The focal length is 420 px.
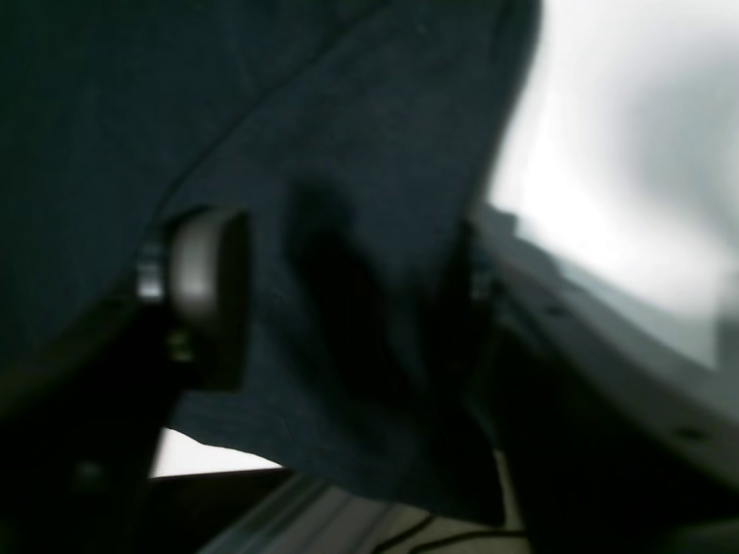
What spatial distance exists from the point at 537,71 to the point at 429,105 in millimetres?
25

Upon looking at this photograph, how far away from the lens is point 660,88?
0.087 meters

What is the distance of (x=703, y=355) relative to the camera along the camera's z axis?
9.3cm

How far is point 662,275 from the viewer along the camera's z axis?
0.093 meters

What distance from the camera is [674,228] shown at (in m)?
0.091

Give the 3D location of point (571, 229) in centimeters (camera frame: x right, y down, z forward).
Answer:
(4.5, -1.1, 10.0)

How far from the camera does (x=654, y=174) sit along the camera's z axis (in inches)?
3.55

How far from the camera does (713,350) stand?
92mm

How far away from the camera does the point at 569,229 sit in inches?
3.95

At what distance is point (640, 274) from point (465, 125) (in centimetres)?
5.1

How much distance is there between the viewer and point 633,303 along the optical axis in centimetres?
9.7

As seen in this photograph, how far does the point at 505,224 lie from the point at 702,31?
48mm

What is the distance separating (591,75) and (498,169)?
26mm

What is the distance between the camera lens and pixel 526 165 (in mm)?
102

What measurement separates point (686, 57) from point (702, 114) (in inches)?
0.44

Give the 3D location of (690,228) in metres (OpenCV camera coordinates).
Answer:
(0.063, -0.010, 0.089)

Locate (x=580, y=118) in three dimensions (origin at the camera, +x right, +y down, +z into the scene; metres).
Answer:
(0.045, -0.034, 0.095)
